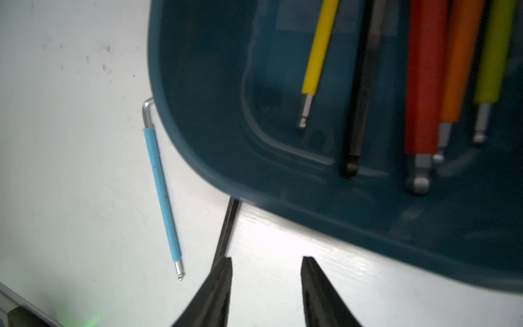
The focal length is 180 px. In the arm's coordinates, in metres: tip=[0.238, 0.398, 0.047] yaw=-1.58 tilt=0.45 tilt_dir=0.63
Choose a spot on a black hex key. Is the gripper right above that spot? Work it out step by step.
Black hex key: pixel (228, 226)
Where the gripper would land: (278, 230)
Error right in the picture ≈ -0.039 m
Error up in the picture ≈ -0.001 m
Picture right, in the arm's axes = (cos(yaw), sin(yaw)) = (cos(-1.58), sin(-1.58)) = (-0.009, -1.000)
Picture up, in the arm's axes = (-sin(yaw), cos(yaw)) = (1.000, -0.009)
Move = error right × picture right + error up × picture up = -0.039 × (-0.009, -1.000) + (-0.001) × (1.000, -0.009) = (-0.001, 0.039) m
Target = tip + move = (0.238, 0.398) + (-0.001, 0.039) = (0.237, 0.437) m
Distance to move = √((-0.001)² + 0.039²) = 0.039 m
Lined up (within 0.02 m)? 0.039 ≥ 0.02, so no
